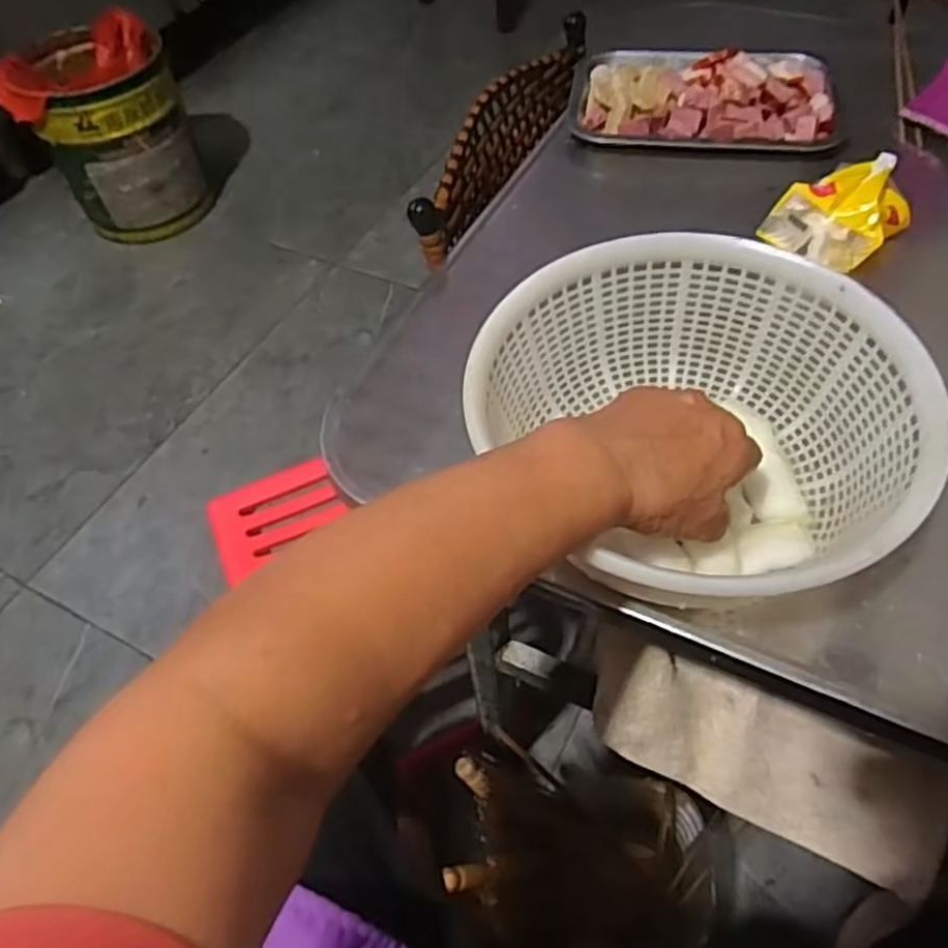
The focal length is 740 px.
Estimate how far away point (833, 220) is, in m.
0.56
